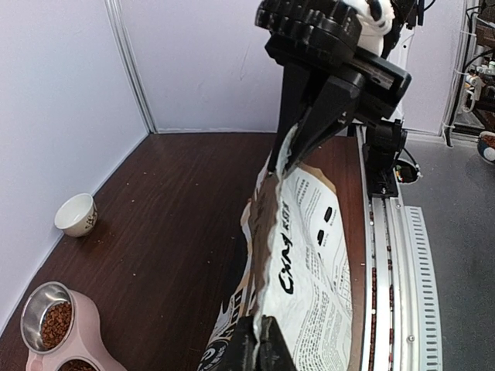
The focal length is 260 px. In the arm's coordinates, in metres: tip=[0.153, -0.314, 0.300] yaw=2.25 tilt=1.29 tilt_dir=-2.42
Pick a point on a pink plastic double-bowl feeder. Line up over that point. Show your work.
Pink plastic double-bowl feeder: at (81, 344)
Where the gripper would land: below the picture
Error right in the picture ≈ -0.304 m
Error up in the picture ≈ 0.034 m
Picture right, in the arm's axes = (cos(yaw), sin(yaw)) = (cos(2.25), sin(2.25)) = (-0.628, 0.778)
Picture up, in the arm's axes = (-sin(yaw), cos(yaw)) = (-0.778, -0.628)
Move = error right × picture right + error up × picture up = -0.304 × (-0.628, 0.778) + 0.034 × (-0.778, -0.628) = (0.164, -0.258) m
New position = tip + move = (0.153, -0.314) + (0.164, -0.258) = (0.317, -0.572) m
Length of the move = √(0.164² + (-0.258)²) = 0.306 m
Lined up before the move (within 0.02 m)? 0.306 ≥ 0.02, so no
